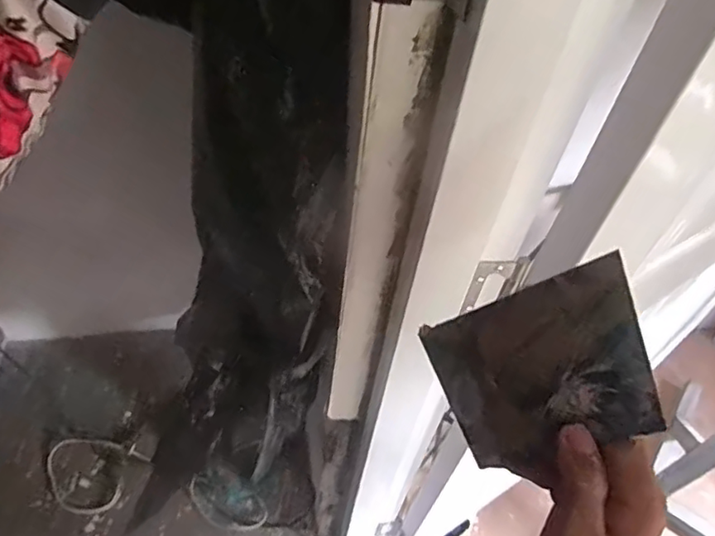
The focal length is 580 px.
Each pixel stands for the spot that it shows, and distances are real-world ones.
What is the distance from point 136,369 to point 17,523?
1.442ft

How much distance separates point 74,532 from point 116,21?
116.0cm

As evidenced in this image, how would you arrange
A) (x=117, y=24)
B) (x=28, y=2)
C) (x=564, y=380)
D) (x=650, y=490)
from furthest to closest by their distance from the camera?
(x=117, y=24) → (x=564, y=380) → (x=650, y=490) → (x=28, y=2)

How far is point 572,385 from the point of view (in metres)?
0.338

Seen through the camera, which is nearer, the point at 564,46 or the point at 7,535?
the point at 564,46

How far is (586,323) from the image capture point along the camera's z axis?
332 mm

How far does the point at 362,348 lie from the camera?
0.700m

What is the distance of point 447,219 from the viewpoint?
1.490 ft

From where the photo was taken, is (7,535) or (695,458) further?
(695,458)

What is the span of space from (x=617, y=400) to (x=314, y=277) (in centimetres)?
31.9

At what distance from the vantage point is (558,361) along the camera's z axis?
13.50 inches

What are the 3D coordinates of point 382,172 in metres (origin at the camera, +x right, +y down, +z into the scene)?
(0.021, -0.079, 0.476)

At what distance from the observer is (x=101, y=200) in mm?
1510

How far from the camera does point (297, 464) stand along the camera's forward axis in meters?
1.444

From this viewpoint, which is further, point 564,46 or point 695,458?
point 695,458

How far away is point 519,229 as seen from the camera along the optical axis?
503mm

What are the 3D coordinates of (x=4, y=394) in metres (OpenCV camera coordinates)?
(-0.923, 0.332, 1.511)

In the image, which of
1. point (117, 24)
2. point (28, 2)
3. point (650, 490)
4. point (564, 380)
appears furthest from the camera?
point (117, 24)

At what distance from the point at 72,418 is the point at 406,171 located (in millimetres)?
1373

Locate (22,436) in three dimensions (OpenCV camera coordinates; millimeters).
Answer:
(-846, 426, 1461)

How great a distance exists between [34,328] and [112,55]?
74.2 cm

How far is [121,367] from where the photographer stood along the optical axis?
159.3 cm

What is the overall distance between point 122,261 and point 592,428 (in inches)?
59.41
